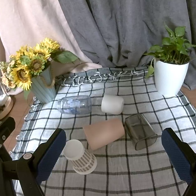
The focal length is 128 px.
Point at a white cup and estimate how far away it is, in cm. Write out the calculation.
Location: (112, 104)
Edge pixels: (101, 102), (123, 106)
Size in the image = √((123 - 101)² + (106 - 102)²) = 22 px
Real size ≈ 7.2 cm
Distance = focal length × real size / size in the image = 128 × 7.2 / 22 = 41.9 cm
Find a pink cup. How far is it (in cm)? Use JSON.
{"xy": [104, 133], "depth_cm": 32.4}
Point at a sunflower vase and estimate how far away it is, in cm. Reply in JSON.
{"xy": [43, 86], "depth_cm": 47.2}
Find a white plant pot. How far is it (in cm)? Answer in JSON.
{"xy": [170, 78], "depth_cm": 42.2}
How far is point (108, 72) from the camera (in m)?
0.63
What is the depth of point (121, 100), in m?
0.42
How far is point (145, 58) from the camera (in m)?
0.59
